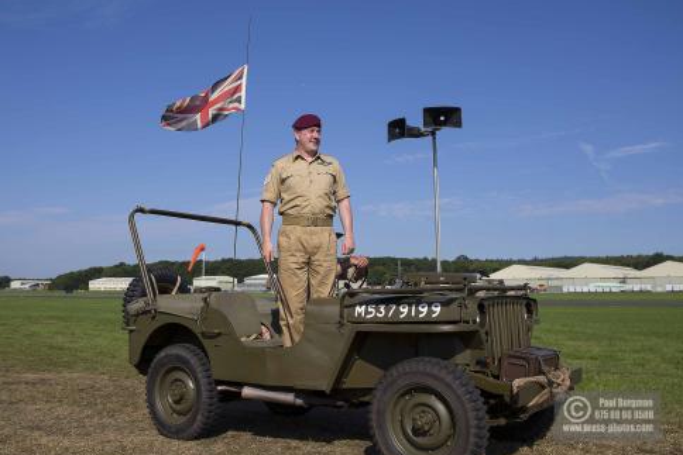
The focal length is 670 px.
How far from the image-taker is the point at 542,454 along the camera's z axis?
5.34m

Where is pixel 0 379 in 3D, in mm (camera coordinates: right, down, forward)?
(-4948, 2215, 9559)

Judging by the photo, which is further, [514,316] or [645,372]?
[645,372]

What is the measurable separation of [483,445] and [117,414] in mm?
4253

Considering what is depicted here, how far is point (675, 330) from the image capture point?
66.0 ft

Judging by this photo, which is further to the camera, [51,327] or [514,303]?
[51,327]

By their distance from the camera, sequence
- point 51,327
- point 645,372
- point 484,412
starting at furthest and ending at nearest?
1. point 51,327
2. point 645,372
3. point 484,412

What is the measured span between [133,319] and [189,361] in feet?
3.05

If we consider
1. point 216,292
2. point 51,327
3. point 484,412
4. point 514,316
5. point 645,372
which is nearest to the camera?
point 484,412

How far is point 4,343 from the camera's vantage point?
1561 cm

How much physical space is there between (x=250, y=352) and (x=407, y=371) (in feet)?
5.14

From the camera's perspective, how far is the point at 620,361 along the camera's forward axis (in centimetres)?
1209

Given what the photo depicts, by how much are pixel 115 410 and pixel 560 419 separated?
4.59 m

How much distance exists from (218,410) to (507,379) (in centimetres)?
253

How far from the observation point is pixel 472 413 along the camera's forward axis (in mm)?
4295

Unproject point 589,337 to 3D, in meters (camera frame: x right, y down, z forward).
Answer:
(6.46, 2.88, 17.66)

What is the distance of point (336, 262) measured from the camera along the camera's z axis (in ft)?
19.4

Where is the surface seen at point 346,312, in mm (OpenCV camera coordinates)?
(35, 630, 4963)

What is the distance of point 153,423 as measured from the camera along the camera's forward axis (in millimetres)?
6446

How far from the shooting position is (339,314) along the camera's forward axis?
4981 mm

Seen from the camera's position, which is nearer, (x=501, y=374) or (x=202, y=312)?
(x=501, y=374)

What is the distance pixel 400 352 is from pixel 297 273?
48.9 inches

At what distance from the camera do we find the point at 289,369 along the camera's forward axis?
5282 millimetres
